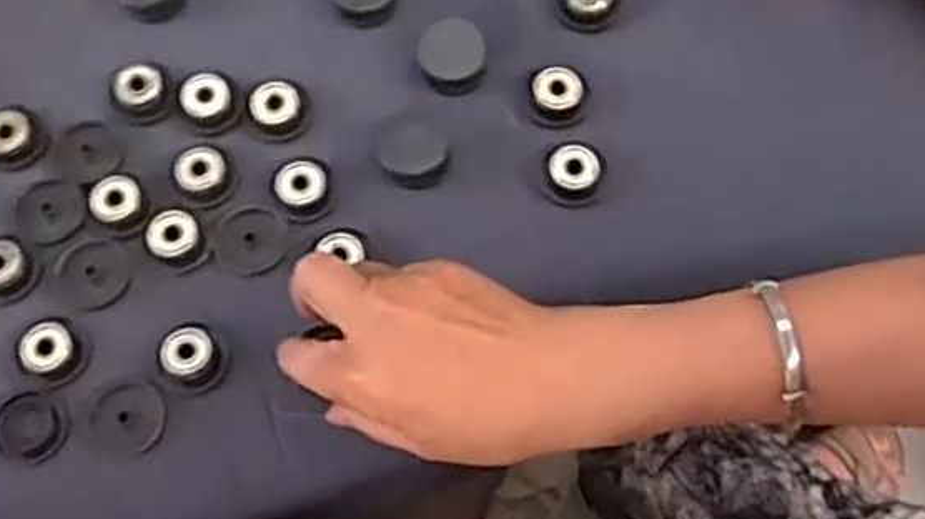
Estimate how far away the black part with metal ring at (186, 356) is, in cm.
47.7
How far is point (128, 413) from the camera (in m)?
0.468
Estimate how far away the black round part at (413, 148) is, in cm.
50.3
